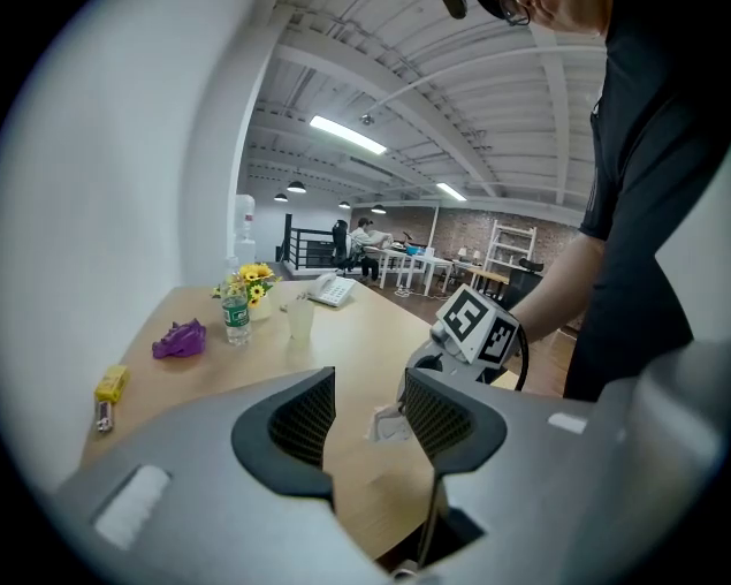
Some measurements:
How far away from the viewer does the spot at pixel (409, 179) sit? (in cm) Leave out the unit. 380.5
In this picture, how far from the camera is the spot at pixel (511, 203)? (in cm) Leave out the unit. 334.2
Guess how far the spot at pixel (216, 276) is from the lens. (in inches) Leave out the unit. 34.8
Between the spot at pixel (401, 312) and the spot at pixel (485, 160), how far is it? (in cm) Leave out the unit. 378.2
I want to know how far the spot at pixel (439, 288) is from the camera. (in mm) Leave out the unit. 4308
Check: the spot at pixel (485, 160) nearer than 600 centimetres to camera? yes
